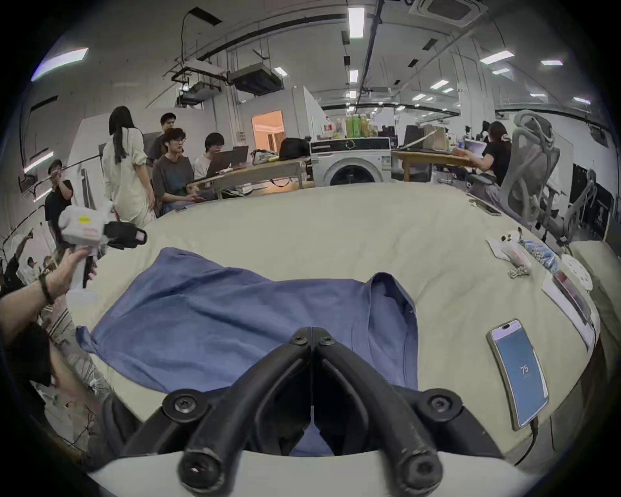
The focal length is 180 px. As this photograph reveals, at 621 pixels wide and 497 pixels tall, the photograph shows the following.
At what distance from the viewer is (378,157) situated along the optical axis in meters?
1.15

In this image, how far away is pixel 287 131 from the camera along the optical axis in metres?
5.27

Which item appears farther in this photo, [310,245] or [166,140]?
[166,140]

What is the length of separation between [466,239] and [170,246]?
89.8 cm

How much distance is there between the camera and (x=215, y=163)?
114.4cm

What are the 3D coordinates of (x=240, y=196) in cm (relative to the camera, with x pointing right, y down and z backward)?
(-70.2, -52.6, -171.5)

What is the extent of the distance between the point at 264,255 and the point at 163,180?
63.89 inches

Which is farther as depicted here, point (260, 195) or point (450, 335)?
point (260, 195)

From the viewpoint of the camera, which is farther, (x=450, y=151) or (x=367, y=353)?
(x=450, y=151)

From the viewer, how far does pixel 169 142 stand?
3.772ft

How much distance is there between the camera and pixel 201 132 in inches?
173.81

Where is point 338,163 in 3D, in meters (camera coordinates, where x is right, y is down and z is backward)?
(0.203, -0.612, -1.231)

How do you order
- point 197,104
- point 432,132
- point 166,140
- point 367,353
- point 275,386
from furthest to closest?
point 197,104
point 166,140
point 432,132
point 367,353
point 275,386

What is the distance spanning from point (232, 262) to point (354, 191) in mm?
656

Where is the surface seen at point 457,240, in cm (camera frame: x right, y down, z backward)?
(34.6, -1.8, -34.3)

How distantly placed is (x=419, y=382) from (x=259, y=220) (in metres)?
0.62

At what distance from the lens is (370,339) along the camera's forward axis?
0.18m

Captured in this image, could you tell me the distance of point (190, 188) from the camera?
1.52 m

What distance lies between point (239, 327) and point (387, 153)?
1358 millimetres

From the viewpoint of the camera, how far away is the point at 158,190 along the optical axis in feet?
4.02

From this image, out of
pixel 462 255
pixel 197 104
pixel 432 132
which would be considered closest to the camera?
pixel 462 255

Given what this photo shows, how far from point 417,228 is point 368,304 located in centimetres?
31.2

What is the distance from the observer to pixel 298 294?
0.23 meters
